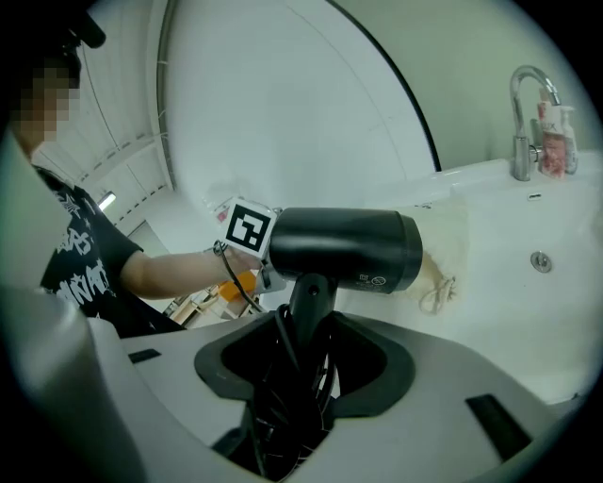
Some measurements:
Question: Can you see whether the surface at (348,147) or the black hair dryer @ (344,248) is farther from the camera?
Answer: The surface at (348,147) lies farther out.

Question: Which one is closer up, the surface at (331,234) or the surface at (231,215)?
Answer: The surface at (331,234), it seems.

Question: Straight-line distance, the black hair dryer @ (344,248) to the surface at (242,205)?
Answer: They're about 13.9 centimetres apart.

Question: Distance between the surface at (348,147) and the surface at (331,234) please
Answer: Straight line: 47.2 centimetres.

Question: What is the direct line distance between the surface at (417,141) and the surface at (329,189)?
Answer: Looks like 37.4 centimetres.

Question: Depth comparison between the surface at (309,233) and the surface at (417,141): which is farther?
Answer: The surface at (417,141) is further.

